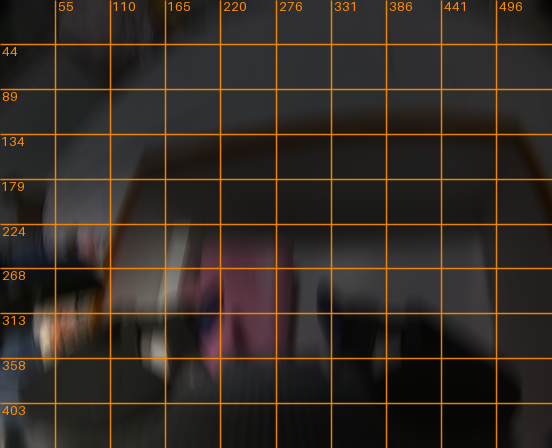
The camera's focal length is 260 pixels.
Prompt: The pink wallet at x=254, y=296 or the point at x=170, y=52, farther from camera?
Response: point at x=170, y=52

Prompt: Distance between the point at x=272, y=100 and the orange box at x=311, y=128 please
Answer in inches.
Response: 9.3

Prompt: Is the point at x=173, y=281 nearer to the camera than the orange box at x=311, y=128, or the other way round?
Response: orange box at x=311, y=128

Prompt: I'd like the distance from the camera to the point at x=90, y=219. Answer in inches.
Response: 12.8

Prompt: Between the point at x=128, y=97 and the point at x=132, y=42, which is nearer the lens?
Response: point at x=128, y=97

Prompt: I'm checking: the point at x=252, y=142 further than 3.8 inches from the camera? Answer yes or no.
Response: yes

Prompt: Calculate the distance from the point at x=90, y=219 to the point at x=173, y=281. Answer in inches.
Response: 10.5

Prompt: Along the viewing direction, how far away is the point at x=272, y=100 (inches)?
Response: 12.8

